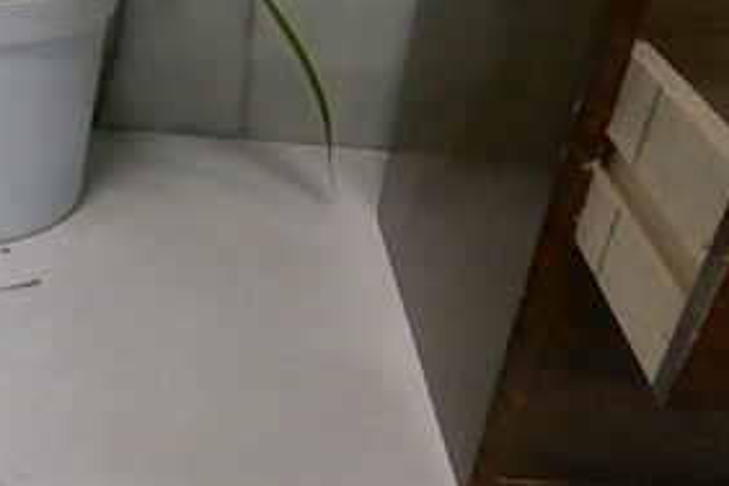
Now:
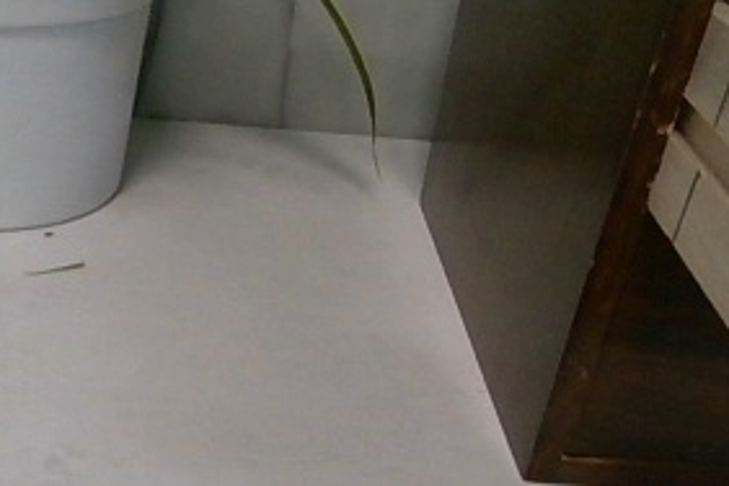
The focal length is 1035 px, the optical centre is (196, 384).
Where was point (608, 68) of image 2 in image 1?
[539, 102]
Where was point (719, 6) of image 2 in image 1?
[639, 47]
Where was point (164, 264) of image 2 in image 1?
[119, 281]
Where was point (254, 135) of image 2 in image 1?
[215, 146]
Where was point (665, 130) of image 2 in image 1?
[590, 166]
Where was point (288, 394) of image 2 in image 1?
[236, 414]
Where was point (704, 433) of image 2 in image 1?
[638, 455]
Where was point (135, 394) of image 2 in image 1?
[85, 415]
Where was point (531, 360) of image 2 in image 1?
[471, 383]
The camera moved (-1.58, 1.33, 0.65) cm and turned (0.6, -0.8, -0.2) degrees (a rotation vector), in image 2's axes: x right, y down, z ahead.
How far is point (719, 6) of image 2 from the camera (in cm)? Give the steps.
Same point in image 1: (639, 47)
Lens distortion: small
With the camera's turn undone = (639, 47) rotated by (-0.6, 0.8, 0.2) degrees = (656, 59)
Parallax in x = 656 - 719 = -63 px
Pixels from centre = 656 - 196 = 460 px
Depth = (focal length · move right - pixels from centre · move ahead) / parallax = (1035 · (-1.58) - 460 · 0.65) / (-63) = (-1635.3 - 299) / (-63) = -1934.3 / (-63) = 30.7 cm
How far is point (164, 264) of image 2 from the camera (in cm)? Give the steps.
Same point in image 1: (119, 281)
Lens distortion: small
With the camera's turn undone = (119, 281) rotated by (-0.6, 0.8, 0.2) degrees = (134, 292)
Parallax in x = 134 - 164 = -30 px
Pixels from centre = 134 - 196 = -62 px
Depth = (focal length · move right - pixels from centre · move ahead) / parallax = (1035 · (-1.58) - (-62) · 0.65) / (-30) = (-1635.3 - (-40.3)) / (-30) = -1595 / (-30) = 53.2 cm
